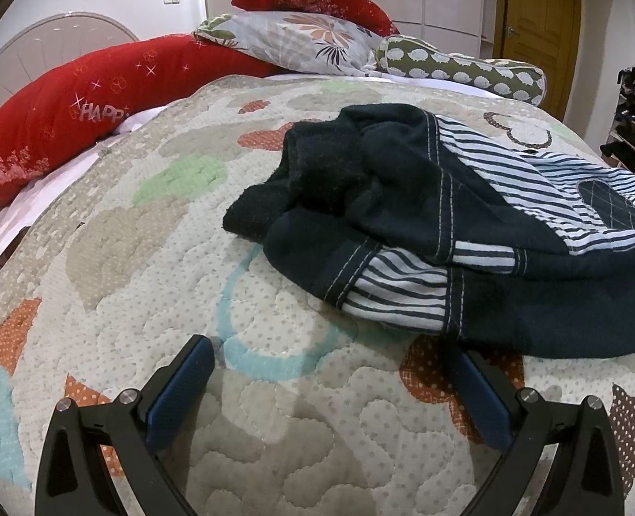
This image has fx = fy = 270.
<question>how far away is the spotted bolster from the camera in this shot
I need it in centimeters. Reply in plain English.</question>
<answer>Approximately 42.5 cm.</answer>
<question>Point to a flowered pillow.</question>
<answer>[296, 41]</answer>
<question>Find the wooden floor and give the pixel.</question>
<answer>There isn't a wooden floor in this view.</answer>
